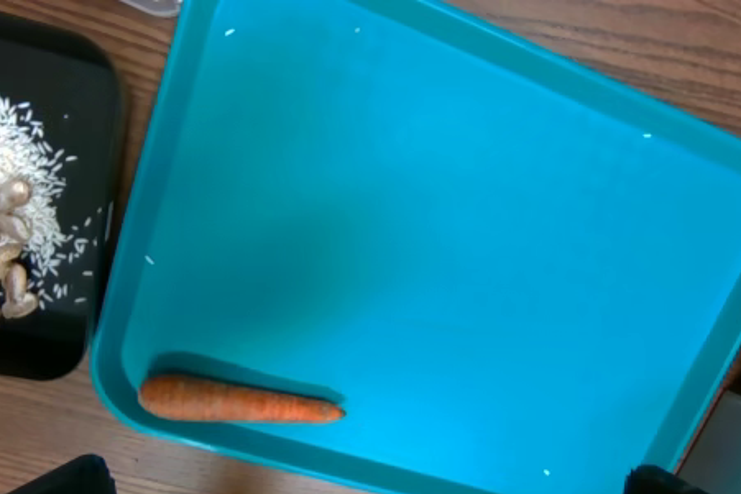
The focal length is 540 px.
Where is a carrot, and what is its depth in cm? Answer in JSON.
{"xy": [176, 396], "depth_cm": 32.9}
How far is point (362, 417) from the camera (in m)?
0.370
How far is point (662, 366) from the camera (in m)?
0.387
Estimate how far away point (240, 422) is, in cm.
35.9
